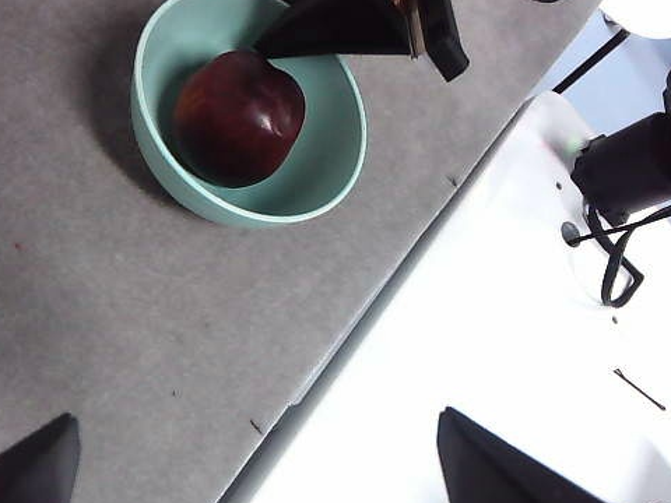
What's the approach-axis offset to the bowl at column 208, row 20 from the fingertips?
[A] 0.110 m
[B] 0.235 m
B
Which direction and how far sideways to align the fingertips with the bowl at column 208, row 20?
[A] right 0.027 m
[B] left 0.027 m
B
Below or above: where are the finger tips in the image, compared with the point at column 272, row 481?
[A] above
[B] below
A
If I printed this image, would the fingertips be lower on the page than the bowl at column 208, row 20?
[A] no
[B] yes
B
